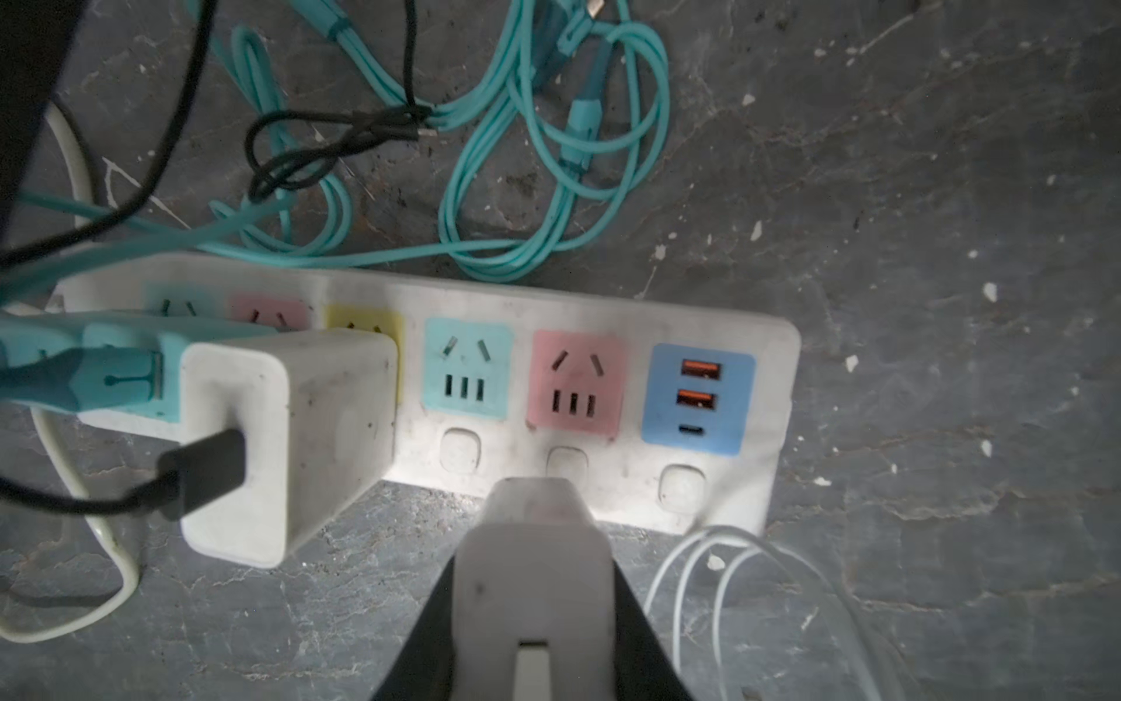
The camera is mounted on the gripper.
(1) Work out which of the pink socket at pixel 577,383 and the white adapter at pixel 291,437 is closer to the camera.
Solution: white adapter
(2) Can I get the width of the open teal socket at pixel 466,367 in millimetres?
Solution: 34
(3) the pink socket at pixel 577,383 how wide
(in millimetres)
Solution: 34
(4) Estimate depth: the open teal socket at pixel 466,367. (in millimetres)
Solution: 148
(5) Which is at less depth: the power strip at pixel 777,364 or the teal adapter at pixel 127,370?
Solution: teal adapter
